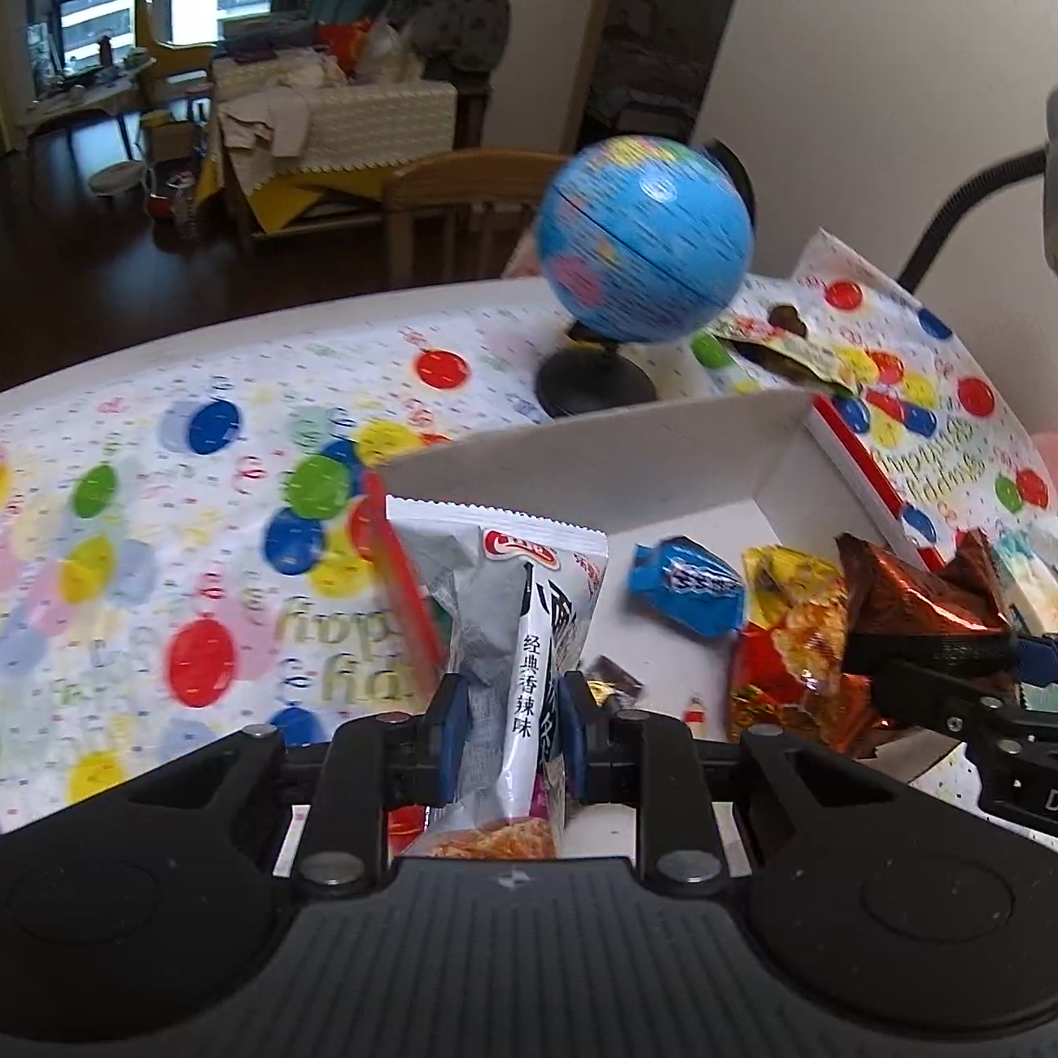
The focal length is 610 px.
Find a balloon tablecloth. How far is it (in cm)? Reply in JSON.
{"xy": [111, 530], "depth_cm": 33.5}
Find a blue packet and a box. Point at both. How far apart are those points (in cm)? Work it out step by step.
Blue packet: pixel (689, 579), depth ~ 32.8 cm
Box: pixel (600, 465), depth ~ 32.1 cm
Offset across the image ~ 8.0 cm
Depth offset = 32.8 - 32.1 = 0.7 cm
Total distance = sqrt(offset across the image**2 + depth offset**2) = sqrt(8.0**2 + 0.7**2) = 8.0 cm
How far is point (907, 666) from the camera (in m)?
0.167
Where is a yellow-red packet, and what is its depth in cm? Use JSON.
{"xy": [795, 636], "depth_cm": 28.4}
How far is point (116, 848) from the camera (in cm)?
5.3
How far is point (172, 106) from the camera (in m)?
2.742
